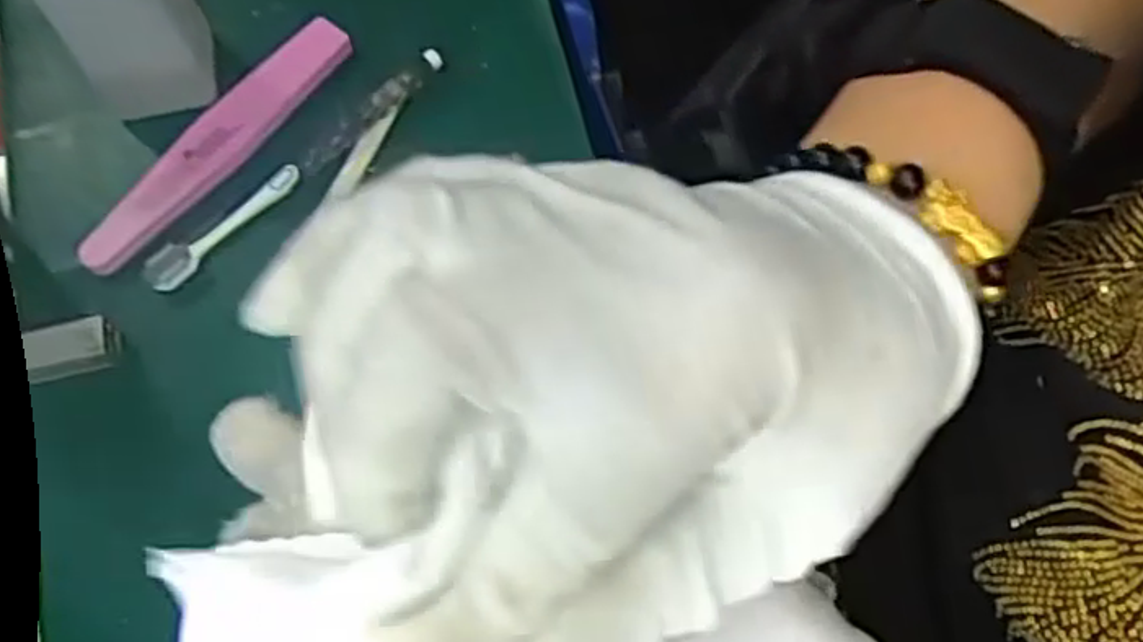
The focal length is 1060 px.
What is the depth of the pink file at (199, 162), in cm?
54.8
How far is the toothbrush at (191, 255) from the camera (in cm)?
53.2
